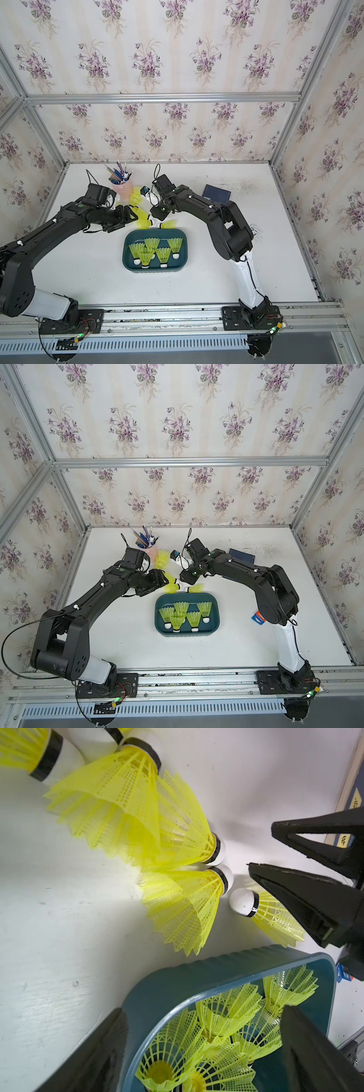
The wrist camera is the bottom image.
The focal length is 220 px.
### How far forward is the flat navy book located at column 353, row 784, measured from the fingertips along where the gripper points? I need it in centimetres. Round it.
about 29 cm

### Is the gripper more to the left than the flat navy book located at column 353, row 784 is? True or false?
true

